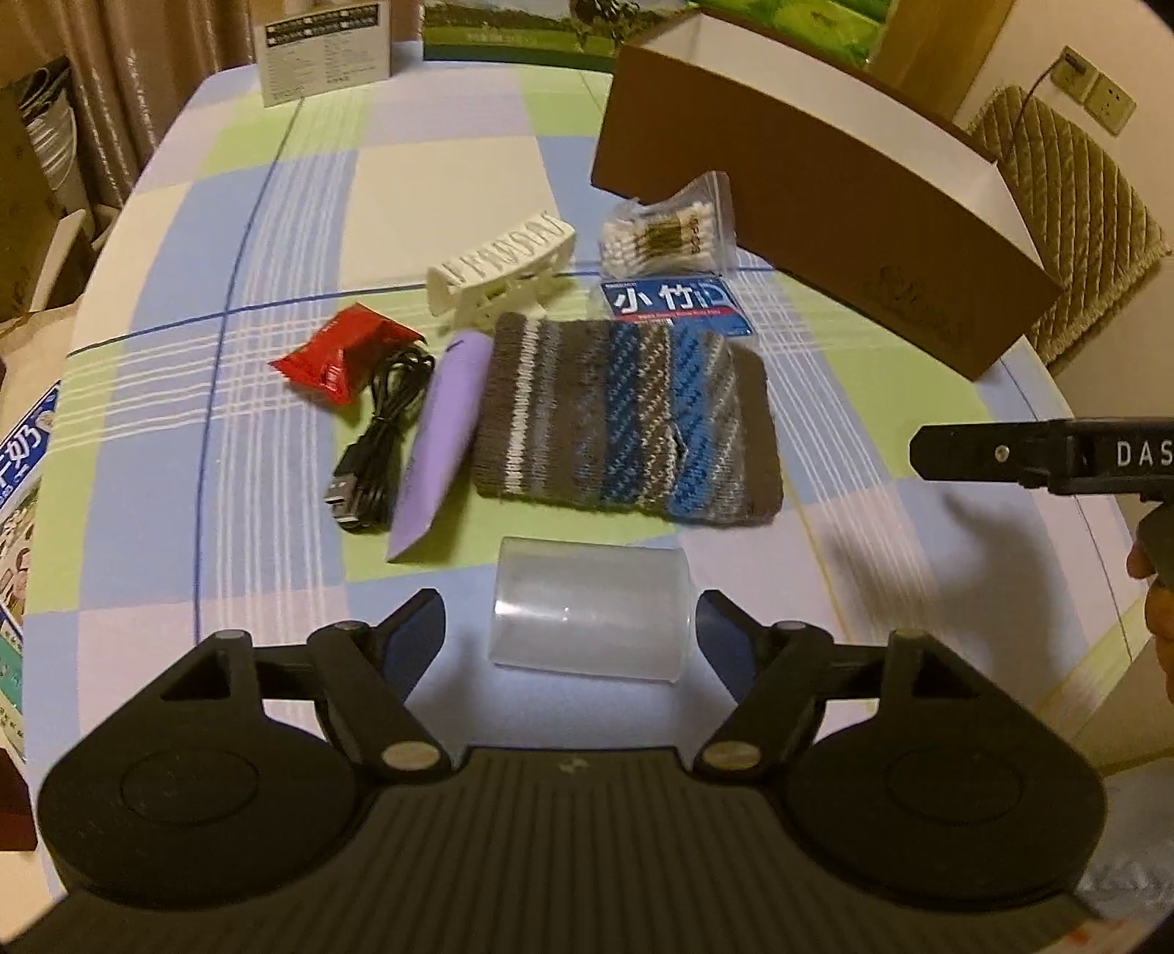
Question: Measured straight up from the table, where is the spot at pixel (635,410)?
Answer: It's 30 millimetres up.

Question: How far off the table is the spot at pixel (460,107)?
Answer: It's 0 millimetres up.

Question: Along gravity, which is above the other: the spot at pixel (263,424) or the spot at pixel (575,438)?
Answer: The spot at pixel (575,438) is higher.

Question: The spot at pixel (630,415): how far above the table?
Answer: It's 29 millimetres up.

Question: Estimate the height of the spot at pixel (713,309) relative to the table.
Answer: It's 25 millimetres up.

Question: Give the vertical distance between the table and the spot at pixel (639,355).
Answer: It's 39 millimetres up.

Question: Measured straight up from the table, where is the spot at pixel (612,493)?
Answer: It's 18 millimetres up.

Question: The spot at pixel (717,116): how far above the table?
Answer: It's 91 millimetres up.

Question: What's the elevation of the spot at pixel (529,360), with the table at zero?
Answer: Its height is 37 millimetres.

